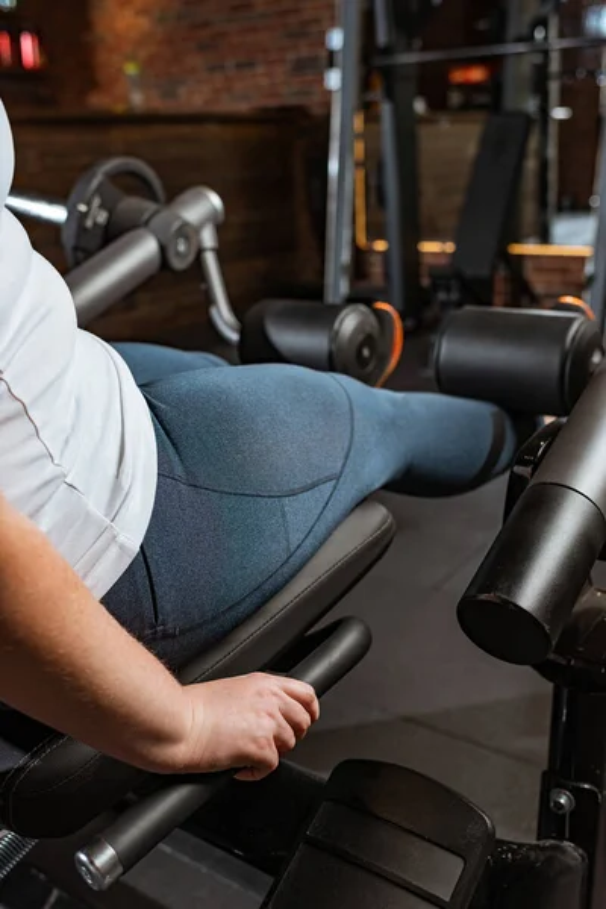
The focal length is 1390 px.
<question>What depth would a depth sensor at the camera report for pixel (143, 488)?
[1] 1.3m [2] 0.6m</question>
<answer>[1]</answer>
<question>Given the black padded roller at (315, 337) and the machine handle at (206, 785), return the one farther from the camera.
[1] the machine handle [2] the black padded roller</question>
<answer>[2]</answer>
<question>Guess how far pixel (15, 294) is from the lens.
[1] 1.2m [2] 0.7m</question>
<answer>[1]</answer>
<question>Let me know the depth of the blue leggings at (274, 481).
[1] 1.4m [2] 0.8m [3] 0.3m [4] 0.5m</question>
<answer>[1]</answer>
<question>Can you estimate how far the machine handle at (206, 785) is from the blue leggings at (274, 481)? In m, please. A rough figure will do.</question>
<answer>0.3m</answer>
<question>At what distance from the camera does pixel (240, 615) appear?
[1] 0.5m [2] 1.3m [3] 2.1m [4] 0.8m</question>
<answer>[2]</answer>
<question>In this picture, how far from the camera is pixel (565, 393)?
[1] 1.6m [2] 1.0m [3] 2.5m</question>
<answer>[1]</answer>
